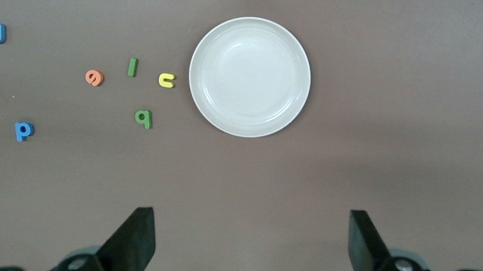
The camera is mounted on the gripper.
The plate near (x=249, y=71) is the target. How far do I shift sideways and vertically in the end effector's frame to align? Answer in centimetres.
left by 3.2 cm; up by 5.5 cm
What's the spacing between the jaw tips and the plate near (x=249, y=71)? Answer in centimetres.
41.0 cm
